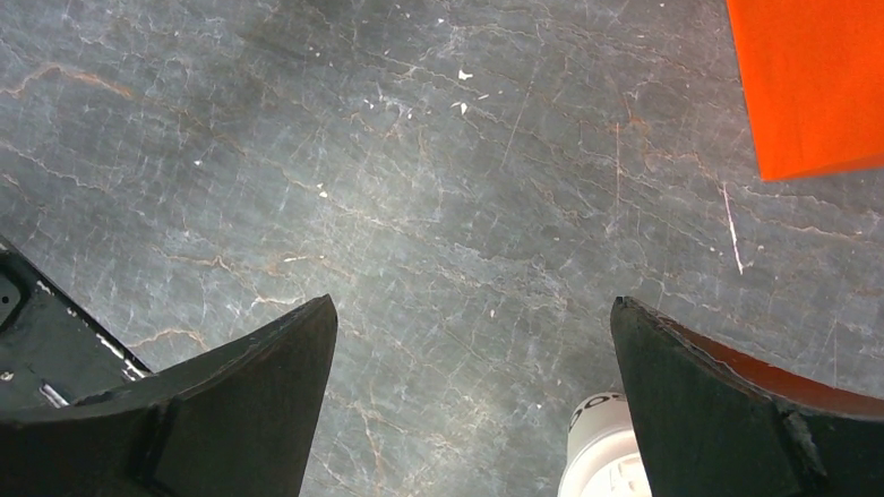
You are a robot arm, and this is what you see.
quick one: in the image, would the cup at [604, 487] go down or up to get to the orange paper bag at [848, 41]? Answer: Up.
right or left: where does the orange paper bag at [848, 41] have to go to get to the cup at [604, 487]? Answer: Left.
